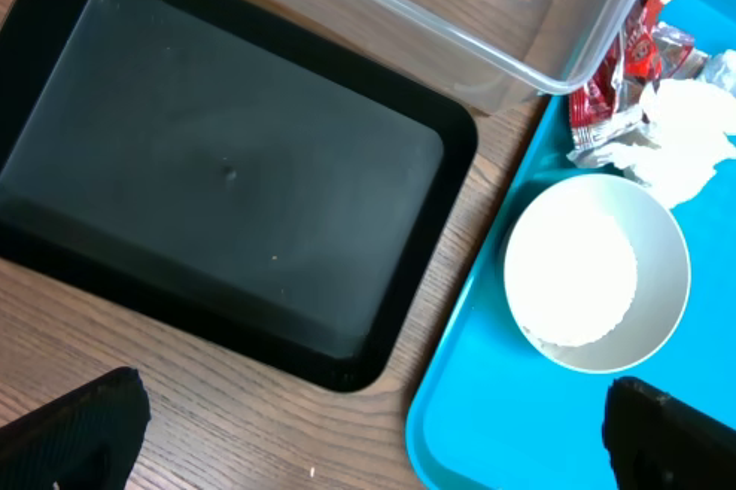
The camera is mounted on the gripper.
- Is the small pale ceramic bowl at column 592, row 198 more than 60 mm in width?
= yes
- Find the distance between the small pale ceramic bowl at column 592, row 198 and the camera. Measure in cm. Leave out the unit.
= 32.3
